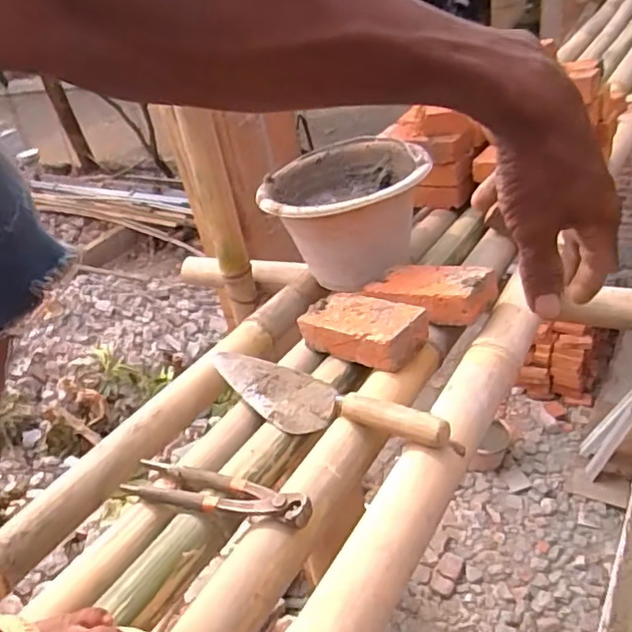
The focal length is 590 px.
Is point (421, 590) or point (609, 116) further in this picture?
point (421, 590)

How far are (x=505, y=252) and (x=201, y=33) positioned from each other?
29.28 inches

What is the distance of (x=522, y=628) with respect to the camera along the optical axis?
2.356 metres

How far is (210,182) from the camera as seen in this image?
40.41 inches

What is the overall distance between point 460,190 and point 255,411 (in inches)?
22.69

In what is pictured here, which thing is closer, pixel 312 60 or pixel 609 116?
pixel 312 60

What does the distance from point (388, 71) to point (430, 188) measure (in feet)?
2.572

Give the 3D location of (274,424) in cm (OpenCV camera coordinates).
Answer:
(-4.7, 12.2, 67.2)

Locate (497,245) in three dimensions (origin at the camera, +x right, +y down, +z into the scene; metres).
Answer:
(0.282, -0.109, 0.920)

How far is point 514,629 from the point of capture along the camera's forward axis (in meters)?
2.356

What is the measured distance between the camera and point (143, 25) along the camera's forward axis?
0.249 meters

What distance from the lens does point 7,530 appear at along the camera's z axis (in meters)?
0.616

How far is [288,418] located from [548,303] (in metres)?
0.376

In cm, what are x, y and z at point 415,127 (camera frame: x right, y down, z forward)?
(17.7, -33.7, 105.7)

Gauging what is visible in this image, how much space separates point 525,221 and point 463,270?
429 mm

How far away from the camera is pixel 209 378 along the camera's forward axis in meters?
0.741

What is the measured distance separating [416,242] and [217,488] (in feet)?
1.925

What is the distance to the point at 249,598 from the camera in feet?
1.660

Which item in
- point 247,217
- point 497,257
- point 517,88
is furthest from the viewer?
point 247,217

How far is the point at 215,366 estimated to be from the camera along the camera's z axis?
2.454ft

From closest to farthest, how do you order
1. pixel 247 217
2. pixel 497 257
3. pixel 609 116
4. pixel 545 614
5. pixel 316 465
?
pixel 316 465 < pixel 497 257 < pixel 609 116 < pixel 247 217 < pixel 545 614

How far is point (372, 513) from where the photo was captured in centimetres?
51.9

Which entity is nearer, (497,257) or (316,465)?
(316,465)
